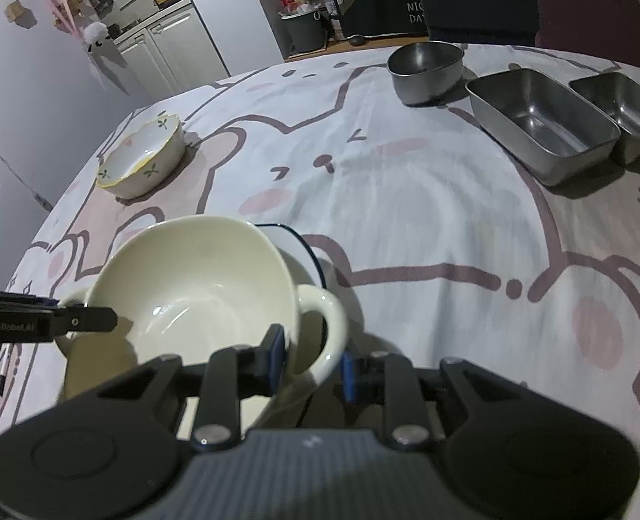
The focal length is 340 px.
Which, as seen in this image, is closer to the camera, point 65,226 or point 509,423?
point 509,423

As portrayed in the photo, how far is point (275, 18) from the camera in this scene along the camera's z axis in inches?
68.06

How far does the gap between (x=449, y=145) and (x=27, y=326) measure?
1.163 ft

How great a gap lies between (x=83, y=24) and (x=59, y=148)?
44.5 cm

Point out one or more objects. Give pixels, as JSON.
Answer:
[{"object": "round steel bowl", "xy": [426, 70]}]

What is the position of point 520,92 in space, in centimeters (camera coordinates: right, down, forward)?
(20.7, -17.1, 26.6)

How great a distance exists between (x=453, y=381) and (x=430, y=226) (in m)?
0.179

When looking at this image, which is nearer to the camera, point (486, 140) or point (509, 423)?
point (509, 423)

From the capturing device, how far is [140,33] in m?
1.842

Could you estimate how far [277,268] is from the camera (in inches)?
6.60

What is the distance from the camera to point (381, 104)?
0.349m

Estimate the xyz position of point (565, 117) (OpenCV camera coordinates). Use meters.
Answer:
(0.248, -0.144, 0.246)

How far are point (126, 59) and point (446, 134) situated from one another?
2.898 meters

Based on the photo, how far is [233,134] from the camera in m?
0.405

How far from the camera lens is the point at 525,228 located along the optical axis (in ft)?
0.697

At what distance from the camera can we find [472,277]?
20.5 cm

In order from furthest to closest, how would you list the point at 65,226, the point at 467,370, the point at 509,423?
the point at 65,226 > the point at 467,370 > the point at 509,423

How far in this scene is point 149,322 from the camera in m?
0.208
